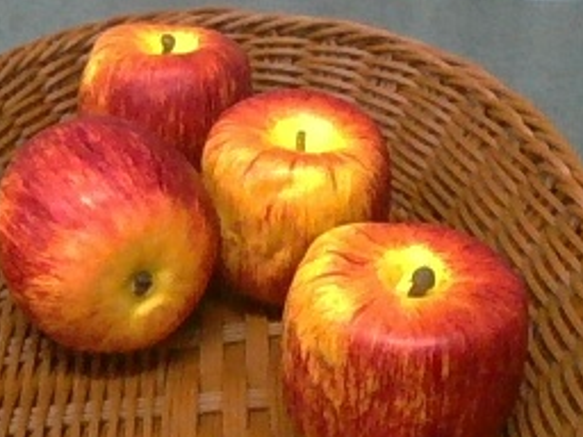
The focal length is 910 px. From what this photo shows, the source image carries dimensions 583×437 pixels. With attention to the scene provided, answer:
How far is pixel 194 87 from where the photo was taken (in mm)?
335

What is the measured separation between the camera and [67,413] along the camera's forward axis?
28.6cm

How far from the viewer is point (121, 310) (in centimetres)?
27.8

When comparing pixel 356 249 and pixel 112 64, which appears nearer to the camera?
pixel 356 249

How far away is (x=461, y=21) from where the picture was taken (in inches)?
23.98

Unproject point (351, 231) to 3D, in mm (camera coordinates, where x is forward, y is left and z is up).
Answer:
(270, -17, -3)

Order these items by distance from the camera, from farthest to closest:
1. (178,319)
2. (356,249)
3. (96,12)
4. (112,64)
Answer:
(96,12) > (112,64) > (178,319) > (356,249)

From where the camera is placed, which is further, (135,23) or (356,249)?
(135,23)

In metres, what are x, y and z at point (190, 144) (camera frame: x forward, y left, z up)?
(0.333, 0.038, 0.027)

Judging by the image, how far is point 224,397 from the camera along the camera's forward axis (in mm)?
294

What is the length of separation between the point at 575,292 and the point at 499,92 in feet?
0.345

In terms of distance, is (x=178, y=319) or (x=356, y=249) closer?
(x=356, y=249)

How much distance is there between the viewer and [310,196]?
29.4 centimetres

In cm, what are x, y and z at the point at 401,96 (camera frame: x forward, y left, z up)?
(38.9, -4.7, 5.2)

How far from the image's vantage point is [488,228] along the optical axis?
0.333m

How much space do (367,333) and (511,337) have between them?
0.129 ft

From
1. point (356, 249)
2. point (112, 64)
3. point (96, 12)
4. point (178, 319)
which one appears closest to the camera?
point (356, 249)

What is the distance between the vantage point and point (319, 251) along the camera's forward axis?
0.263 m

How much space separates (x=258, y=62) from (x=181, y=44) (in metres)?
0.065

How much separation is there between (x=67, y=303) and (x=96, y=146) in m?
0.048

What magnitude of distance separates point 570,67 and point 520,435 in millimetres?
333

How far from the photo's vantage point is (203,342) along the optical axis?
31.6cm

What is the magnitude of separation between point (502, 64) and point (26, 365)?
0.358m
